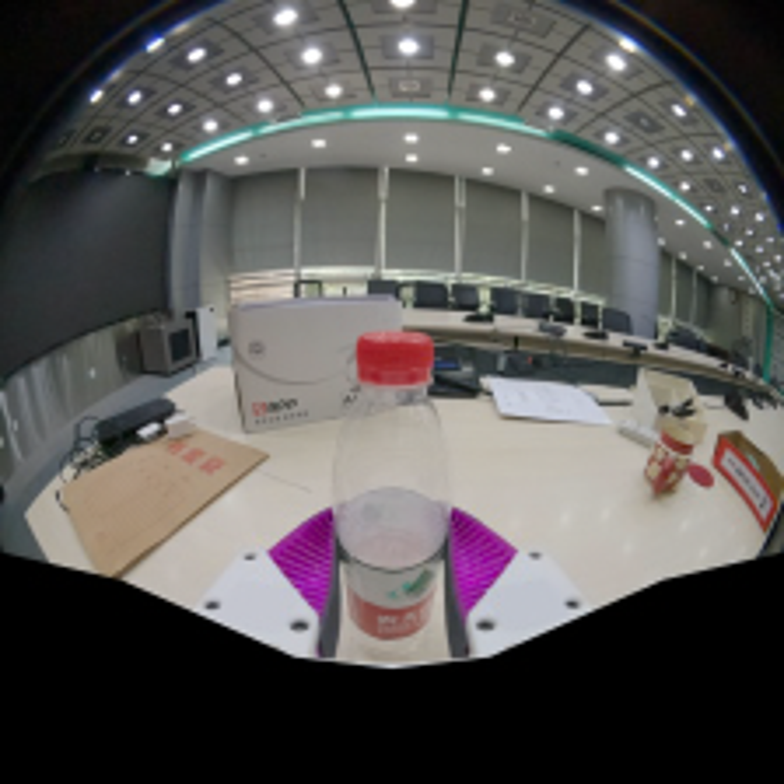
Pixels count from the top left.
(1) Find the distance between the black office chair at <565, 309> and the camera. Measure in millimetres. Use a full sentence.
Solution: The distance from the camera to the black office chair at <565, 309> is 5093 millimetres.
